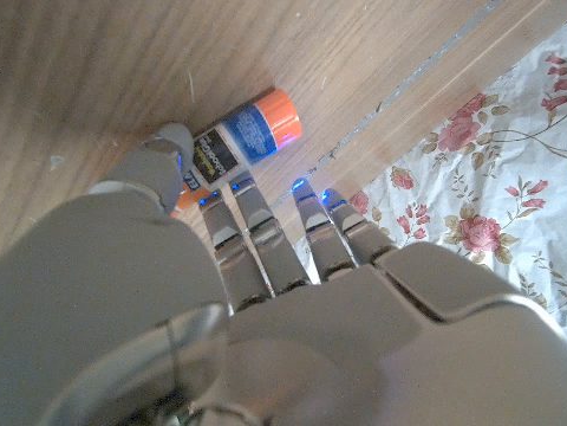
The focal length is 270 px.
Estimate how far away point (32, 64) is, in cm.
8.1
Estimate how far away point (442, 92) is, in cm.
32.3
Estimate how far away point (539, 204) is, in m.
0.38
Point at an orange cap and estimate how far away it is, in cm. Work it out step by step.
Location: (277, 108)
Endpoints: (268, 123), (295, 110)
Span in pixels = √((295 - 268)² + (123 - 110)²) = 30 px
True span ≈ 1.5 cm
Depth = focal length × true span / span in pixels = 270 × 1.5 / 30 = 13.5 cm
